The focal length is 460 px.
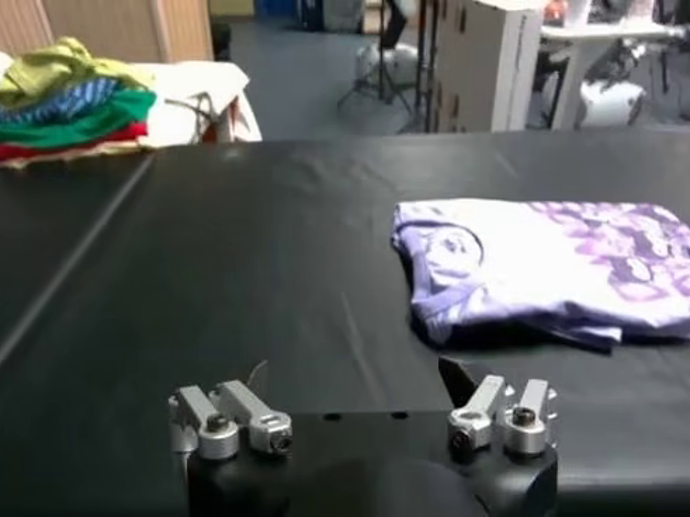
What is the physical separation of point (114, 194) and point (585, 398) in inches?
22.81

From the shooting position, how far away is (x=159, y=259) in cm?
47.9

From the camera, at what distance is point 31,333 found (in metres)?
0.39

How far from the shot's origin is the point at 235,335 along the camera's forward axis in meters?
0.38

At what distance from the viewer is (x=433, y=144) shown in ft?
2.30

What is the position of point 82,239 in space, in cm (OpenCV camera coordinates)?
(-29.7, -2.1, 51.5)

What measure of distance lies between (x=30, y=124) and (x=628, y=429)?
842 mm

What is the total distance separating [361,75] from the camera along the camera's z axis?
3.84 meters

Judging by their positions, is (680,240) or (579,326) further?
(680,240)

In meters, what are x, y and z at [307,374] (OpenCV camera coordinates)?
(-0.029, 0.087, 0.347)

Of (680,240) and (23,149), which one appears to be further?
(23,149)

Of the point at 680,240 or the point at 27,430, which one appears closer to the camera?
the point at 27,430

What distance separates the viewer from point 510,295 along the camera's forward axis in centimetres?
35.6

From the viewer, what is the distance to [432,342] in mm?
371

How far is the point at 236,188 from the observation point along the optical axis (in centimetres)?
60.3

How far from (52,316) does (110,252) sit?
10.3 cm

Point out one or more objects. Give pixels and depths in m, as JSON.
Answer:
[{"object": "black tabletop", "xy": [281, 239], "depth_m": 0.503}]

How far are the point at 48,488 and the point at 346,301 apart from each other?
0.25 meters
